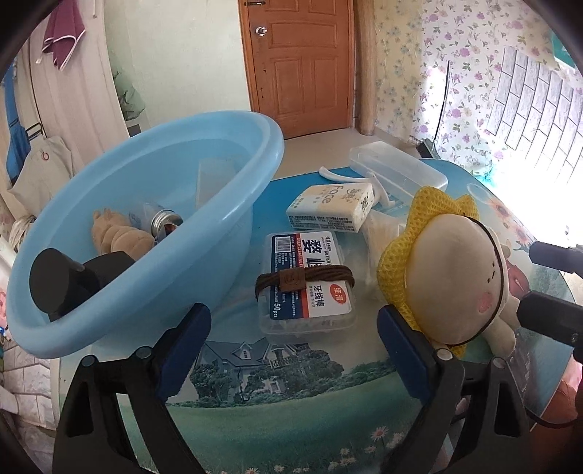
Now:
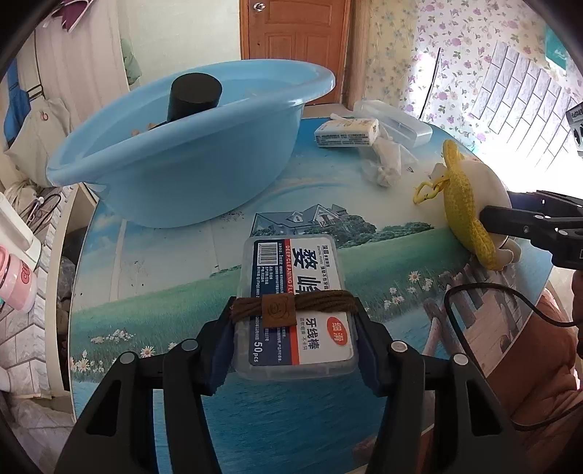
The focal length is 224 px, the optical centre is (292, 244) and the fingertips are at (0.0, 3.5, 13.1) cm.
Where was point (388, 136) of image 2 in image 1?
[389, 200]
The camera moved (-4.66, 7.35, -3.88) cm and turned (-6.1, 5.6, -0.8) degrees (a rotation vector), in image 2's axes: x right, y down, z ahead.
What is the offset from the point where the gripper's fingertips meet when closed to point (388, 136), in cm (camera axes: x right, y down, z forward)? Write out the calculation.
In image 1: (389, 200)
Lens distortion: too large to triangulate
Depth by eye: about 23.8 cm
Right of the camera: about 12.0 cm
Down from the camera: about -13.5 cm
From the fingertips = (right, down, depth) - fingertips = (12.0, -13.5, 23.8) - (0.0, 3.5, 13.1) = (12.0, -17.0, 10.7) cm
Is that point where the fingertips would close? no
